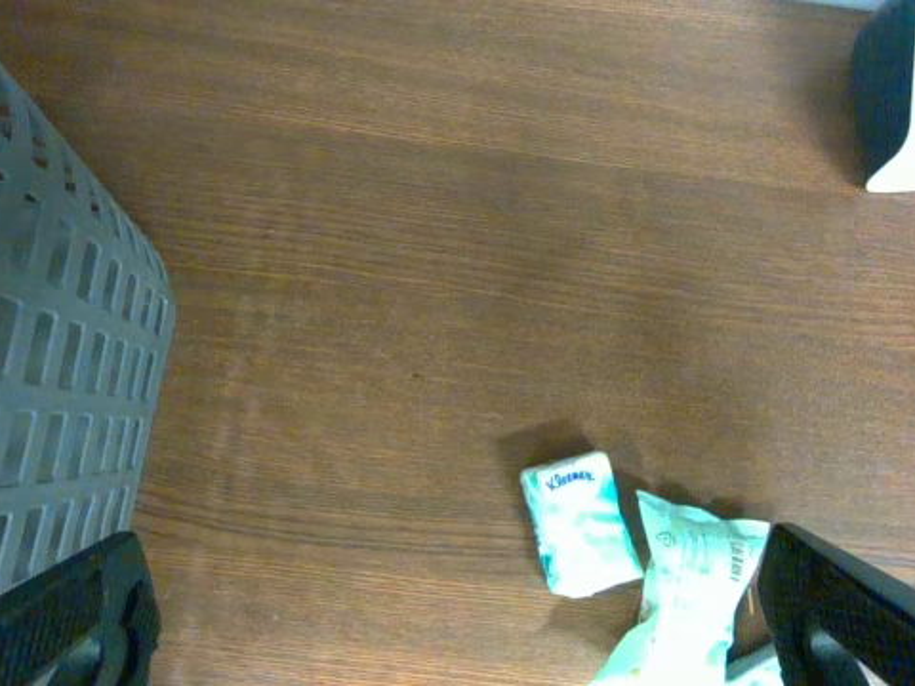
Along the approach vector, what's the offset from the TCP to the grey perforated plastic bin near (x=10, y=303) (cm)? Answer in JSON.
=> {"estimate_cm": 12.7}
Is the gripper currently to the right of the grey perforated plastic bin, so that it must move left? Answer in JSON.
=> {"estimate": true}
